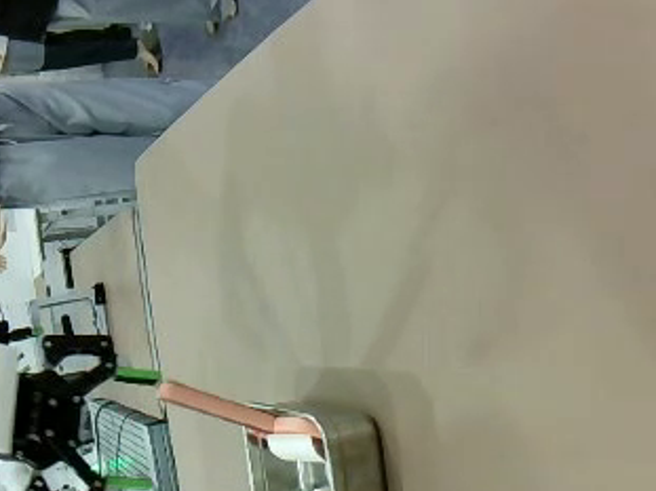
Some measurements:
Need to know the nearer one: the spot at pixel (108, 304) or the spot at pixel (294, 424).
the spot at pixel (294, 424)

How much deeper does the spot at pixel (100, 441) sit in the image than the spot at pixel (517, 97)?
approx. 2308 millimeters

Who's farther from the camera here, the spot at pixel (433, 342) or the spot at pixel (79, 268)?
the spot at pixel (79, 268)

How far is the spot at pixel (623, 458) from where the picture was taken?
approx. 390 millimeters

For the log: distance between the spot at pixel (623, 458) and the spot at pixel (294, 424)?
approx. 301 millimeters

